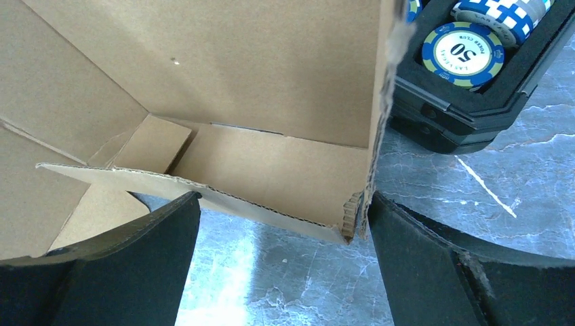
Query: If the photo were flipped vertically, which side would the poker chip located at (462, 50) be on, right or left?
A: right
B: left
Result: A: right
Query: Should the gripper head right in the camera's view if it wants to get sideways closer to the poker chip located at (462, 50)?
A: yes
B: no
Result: A: yes
